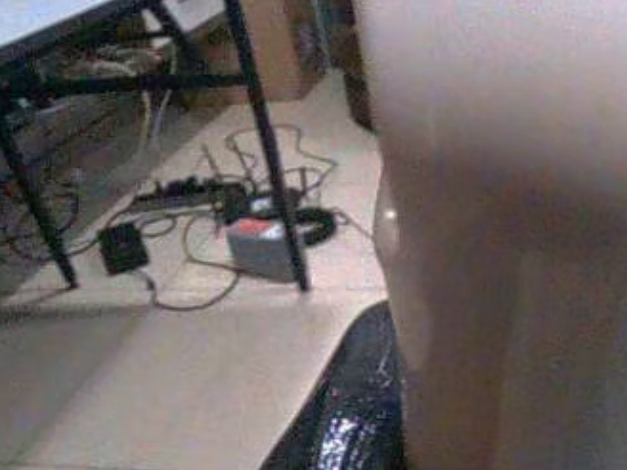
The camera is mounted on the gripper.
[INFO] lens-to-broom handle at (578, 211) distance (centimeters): 5.4
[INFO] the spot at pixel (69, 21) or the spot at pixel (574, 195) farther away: spot at pixel (69, 21)
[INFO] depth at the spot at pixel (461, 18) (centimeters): 5.4
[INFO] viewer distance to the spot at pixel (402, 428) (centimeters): 6.3
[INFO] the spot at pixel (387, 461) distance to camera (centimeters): 6.3
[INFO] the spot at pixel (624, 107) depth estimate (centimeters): 5.2
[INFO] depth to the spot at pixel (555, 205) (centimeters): 5.4
